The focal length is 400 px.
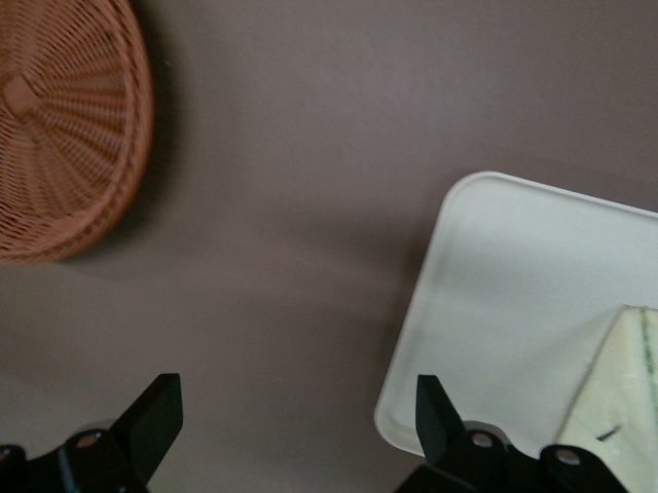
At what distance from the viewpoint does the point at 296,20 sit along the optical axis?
0.312 metres

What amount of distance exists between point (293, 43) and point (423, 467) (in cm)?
31.8

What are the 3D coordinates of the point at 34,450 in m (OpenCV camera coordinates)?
(-0.359, 0.240, 0.480)

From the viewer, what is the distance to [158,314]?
0.401 metres

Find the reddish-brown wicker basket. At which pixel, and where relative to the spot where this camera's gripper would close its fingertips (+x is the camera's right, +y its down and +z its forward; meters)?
(62,123), offset (-0.228, -0.167, 0.189)

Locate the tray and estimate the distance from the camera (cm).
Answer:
(514, 278), 32.9 cm

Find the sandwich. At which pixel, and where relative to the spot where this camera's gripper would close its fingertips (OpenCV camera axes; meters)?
(617,394), offset (0.254, 0.069, 0.173)

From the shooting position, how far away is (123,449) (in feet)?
0.363

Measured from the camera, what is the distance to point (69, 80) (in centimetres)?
34.2

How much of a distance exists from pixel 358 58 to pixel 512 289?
0.225 metres

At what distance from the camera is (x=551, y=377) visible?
34.3 centimetres

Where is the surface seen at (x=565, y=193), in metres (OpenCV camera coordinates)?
(0.180, -0.045, 0.305)

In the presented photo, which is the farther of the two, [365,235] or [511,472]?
[365,235]

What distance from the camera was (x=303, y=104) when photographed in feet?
1.071

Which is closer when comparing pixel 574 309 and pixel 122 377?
pixel 574 309

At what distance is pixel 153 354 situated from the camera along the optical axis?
415 mm

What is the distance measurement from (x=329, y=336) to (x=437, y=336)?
9.8cm

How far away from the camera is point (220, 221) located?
364 mm

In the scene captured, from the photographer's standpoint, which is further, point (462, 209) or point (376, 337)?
point (376, 337)

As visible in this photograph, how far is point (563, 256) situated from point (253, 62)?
296 millimetres
